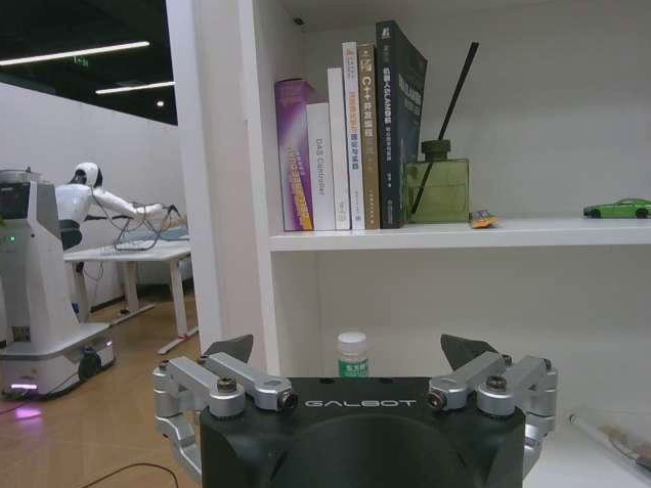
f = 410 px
(1) For the log: distance between the green toy car seen at <617, 209> and the diffuser bottle seen at <435, 188>? Use meters. Roughly is fine.
Solution: Approx. 0.2 metres.
(2) Between the surface at <555, 331> and the diffuser bottle seen at <435, 188>, which is nearer the lens?
Solution: The diffuser bottle seen at <435, 188>.
(3) depth of the green toy car seen at <617, 209>
Use meters. Roughly is fine.
Solution: Approx. 0.5 metres.
(4) How far back from the lens is the surface at <137, 383>? Use meters. Roughly is fine.
Solution: Approx. 2.5 metres.
(5) What's the depth of the surface at <407, 244> in this frame? Use meters. Roughly is fine.
Solution: Approx. 0.5 metres.
(6) Which sits further from the lens, the surface at <57, 60> or the surface at <64, 442>?
Solution: The surface at <57, 60>.
(7) Can you tell how far the surface at <112, 466> is from the camera? Use meters. Roughly is fine.
Solution: Approx. 1.7 metres.
(8) Range to the surface at <49, 96>? Use meters. Roughly is fine.
Solution: Approx. 3.7 metres.
